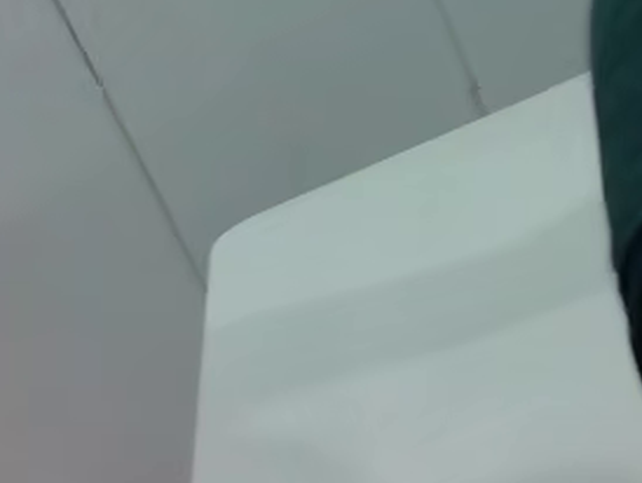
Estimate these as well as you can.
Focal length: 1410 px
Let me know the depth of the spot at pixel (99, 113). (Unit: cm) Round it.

129 centimetres

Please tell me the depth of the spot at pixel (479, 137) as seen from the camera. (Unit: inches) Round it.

27 inches

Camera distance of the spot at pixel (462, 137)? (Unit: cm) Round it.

70 centimetres

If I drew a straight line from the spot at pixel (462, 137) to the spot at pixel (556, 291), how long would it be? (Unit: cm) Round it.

20 centimetres

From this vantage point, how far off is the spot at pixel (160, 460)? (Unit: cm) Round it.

144 centimetres

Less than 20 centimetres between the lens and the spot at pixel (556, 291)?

no

